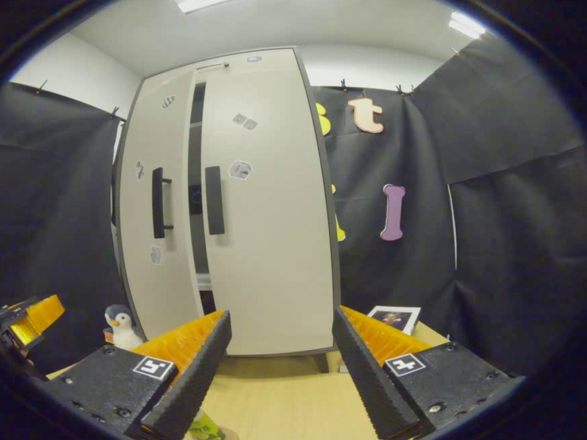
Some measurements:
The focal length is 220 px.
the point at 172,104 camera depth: 15.0 in
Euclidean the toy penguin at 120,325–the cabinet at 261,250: 16.3 in
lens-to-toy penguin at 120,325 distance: 12.9 in
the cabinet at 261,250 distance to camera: 15.9 in
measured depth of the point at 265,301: 15.8 in
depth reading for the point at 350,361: 3.7 in
